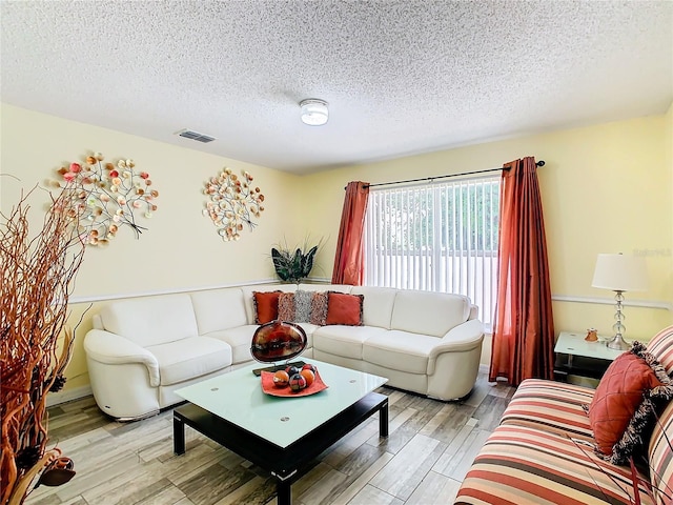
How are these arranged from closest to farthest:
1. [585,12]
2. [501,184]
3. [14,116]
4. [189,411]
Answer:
[585,12], [189,411], [14,116], [501,184]

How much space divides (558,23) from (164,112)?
2.76 m

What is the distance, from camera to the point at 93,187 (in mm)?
3039

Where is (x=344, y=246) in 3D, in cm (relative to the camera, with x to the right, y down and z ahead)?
(10, -8, 439)

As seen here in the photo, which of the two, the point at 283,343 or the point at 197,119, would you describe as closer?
the point at 283,343

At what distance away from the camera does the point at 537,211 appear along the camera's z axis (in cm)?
314

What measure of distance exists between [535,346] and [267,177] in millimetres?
3744

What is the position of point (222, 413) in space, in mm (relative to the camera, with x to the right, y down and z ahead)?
(-655, 927, 1913)

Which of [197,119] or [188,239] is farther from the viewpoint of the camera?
[188,239]

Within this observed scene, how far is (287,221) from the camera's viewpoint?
4.99 m

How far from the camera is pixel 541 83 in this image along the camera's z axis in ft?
7.41

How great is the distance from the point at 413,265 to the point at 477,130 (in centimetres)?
164

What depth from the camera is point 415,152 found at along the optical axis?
3.90m

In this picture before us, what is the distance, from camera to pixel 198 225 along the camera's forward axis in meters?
3.85

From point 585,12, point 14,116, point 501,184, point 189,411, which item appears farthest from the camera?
point 501,184

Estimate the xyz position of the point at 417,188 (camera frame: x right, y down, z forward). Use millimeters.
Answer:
(985, -769, 4023)

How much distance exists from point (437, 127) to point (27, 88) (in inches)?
127

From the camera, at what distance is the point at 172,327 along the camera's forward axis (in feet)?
10.6

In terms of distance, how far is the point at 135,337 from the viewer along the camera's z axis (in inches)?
117

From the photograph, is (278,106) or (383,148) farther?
(383,148)

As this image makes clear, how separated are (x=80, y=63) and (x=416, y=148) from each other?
3.03m

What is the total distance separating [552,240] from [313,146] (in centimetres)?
261

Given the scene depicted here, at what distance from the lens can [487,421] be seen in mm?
2537
